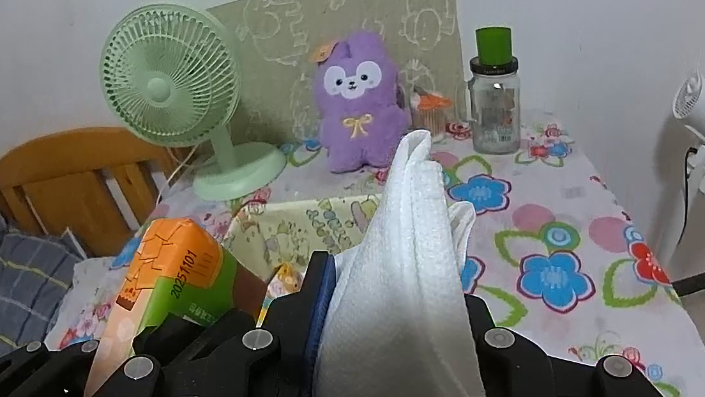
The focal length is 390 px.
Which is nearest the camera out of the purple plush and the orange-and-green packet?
orange-and-green packet
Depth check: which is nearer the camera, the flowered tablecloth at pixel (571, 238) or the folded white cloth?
folded white cloth
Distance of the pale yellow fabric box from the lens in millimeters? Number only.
380
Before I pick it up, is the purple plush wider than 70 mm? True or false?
True
